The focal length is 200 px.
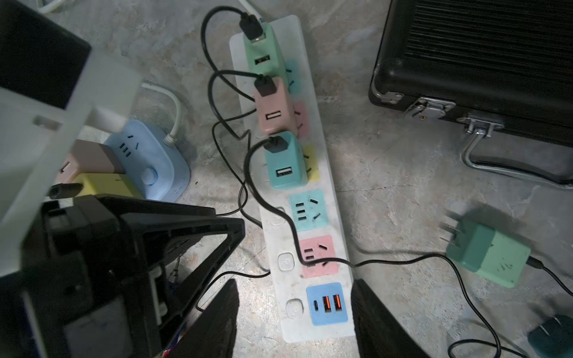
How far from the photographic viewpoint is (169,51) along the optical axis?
25.8 cm

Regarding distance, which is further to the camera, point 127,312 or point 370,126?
point 370,126

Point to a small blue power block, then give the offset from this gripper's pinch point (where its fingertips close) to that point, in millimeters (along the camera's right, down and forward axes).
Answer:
(154, 161), offset (-153, -67, 129)

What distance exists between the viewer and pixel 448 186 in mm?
207

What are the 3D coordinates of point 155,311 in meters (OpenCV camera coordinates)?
(-0.065, 0.060, 0.095)

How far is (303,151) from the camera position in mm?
199

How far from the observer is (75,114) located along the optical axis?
83 mm

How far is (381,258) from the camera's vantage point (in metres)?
0.21

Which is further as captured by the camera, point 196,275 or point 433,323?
point 433,323

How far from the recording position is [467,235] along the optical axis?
184 mm

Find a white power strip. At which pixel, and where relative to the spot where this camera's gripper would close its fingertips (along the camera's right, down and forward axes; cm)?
(280, 238), offset (-1.1, 0.6, 10.3)

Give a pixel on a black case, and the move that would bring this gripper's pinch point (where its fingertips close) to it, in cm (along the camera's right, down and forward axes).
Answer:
(480, 62), offset (14.1, -13.1, 5.5)

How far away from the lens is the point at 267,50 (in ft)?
0.52

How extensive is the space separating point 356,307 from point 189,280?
10.0 centimetres

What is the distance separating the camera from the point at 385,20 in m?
0.22

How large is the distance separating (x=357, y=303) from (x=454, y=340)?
0.20m

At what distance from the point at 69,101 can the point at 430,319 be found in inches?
12.15

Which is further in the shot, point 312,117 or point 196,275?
point 312,117

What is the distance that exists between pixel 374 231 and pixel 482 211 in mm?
107

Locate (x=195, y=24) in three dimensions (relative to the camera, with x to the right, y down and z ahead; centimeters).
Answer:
(-12.2, -18.0, 25.5)
